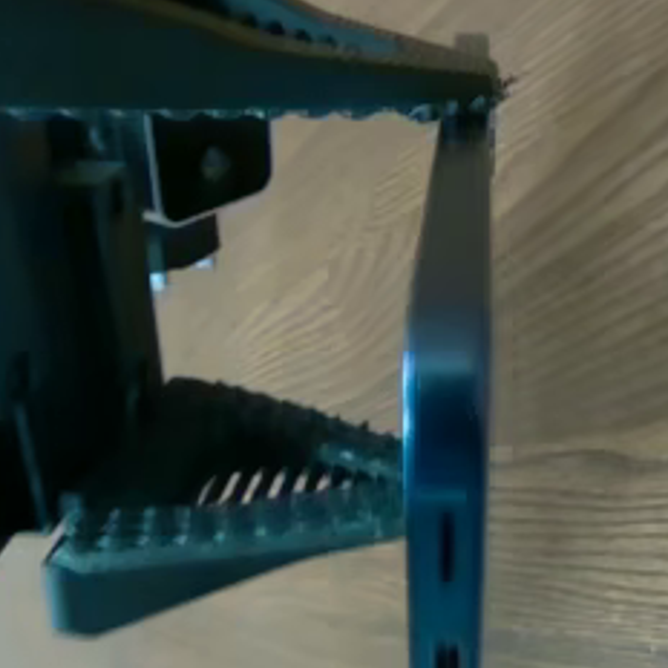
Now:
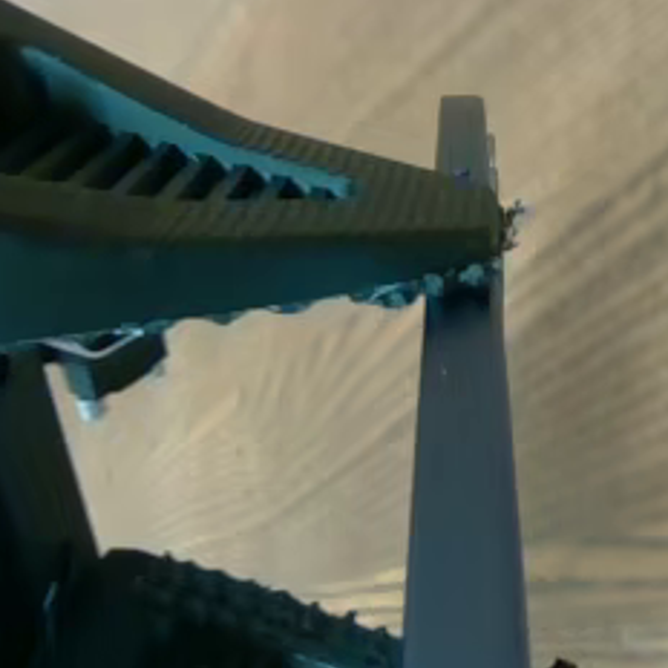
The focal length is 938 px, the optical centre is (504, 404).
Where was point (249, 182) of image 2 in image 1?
moved
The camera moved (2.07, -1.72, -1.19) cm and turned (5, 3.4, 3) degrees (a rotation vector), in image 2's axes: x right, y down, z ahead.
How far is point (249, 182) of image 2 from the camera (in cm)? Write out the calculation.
Same point in image 1: it moved, so can't triangulate
Depth ≈ 10.1 cm
